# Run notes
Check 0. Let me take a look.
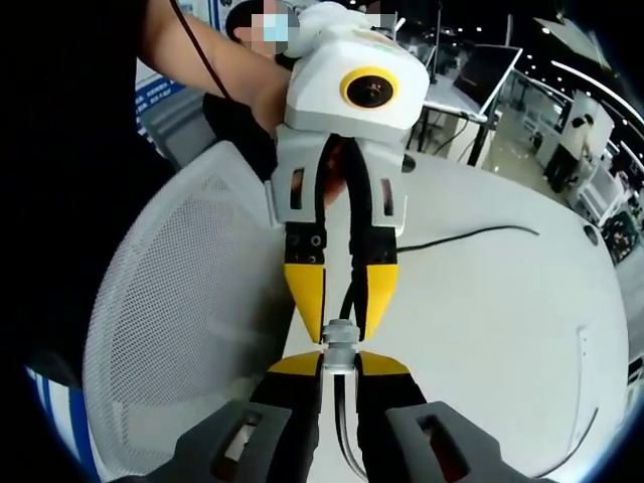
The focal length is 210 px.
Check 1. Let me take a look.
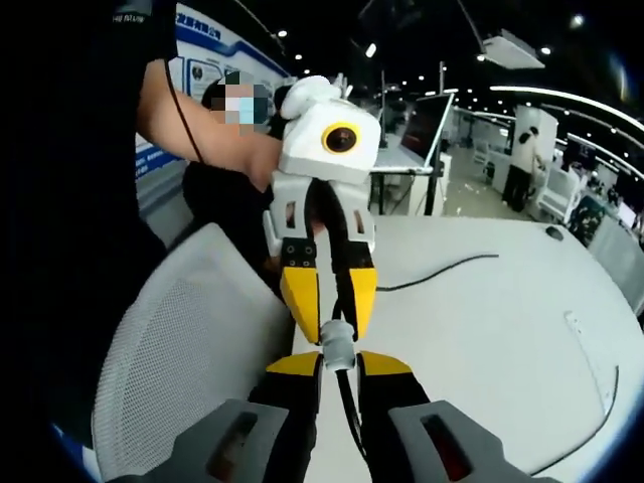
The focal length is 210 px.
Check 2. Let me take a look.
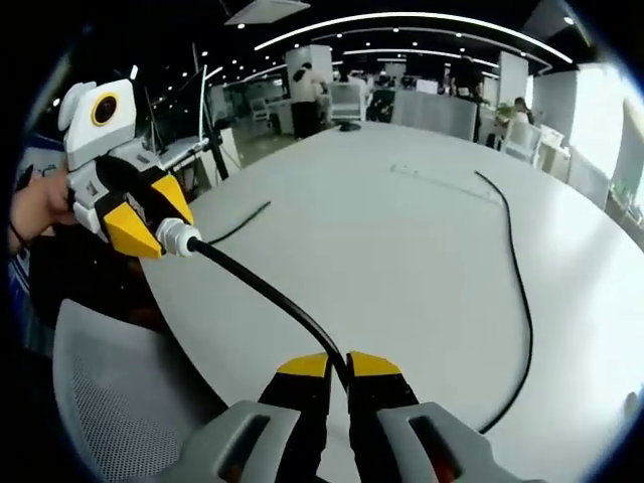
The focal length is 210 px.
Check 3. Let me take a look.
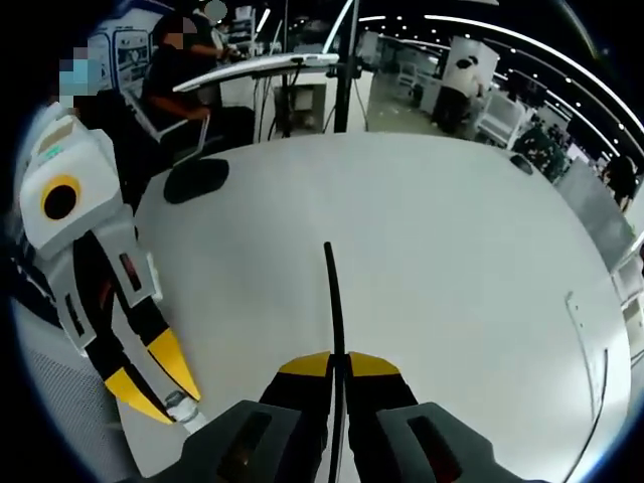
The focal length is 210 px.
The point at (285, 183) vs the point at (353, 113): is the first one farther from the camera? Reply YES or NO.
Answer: NO
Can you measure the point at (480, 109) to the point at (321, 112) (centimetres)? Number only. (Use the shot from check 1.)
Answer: 571.4
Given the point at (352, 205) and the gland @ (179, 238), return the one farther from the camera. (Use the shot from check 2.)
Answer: point at (352, 205)
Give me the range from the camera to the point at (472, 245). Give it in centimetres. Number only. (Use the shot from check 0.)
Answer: 31.2
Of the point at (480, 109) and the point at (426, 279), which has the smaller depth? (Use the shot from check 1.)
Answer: point at (426, 279)
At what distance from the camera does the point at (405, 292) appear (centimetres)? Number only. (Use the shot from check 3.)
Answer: 17.5
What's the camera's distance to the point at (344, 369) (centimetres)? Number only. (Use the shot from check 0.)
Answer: 10.2
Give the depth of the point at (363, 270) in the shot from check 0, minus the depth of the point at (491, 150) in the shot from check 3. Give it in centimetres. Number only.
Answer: -34.2
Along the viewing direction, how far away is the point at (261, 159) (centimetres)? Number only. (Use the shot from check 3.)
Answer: 28.5
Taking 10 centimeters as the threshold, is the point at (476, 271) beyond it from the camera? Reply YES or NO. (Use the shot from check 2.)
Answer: YES
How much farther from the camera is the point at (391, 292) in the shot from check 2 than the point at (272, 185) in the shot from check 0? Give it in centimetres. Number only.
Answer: 14.8
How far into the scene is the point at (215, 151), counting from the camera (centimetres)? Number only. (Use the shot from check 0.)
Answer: 22.5
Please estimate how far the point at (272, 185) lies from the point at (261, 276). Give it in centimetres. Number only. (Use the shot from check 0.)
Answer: 20.9
